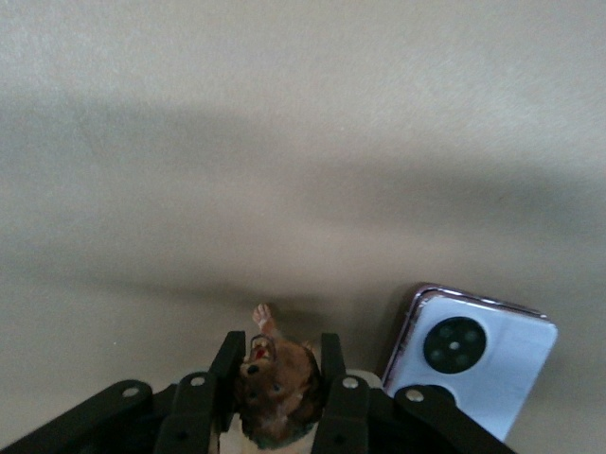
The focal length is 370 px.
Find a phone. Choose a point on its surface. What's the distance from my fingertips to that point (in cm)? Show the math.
Where the fingertips would meet: at (282, 369), depth: about 16.4 cm
Phone: at (480, 349), depth: about 17.6 cm
Forward = object depth - fingertip depth = 17.6 - 16.4 = 1.2 cm
Right of the fingertips: about 9.4 cm
Down from the fingertips: about -0.5 cm
Distance = sqrt(forward^2 + right^2 + down^2) = sqrt(1.2^2 + 9.4^2 + (-0.5)^2) = 9.5 cm
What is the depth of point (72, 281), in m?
0.177
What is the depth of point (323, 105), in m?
0.160
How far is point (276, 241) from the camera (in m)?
0.175
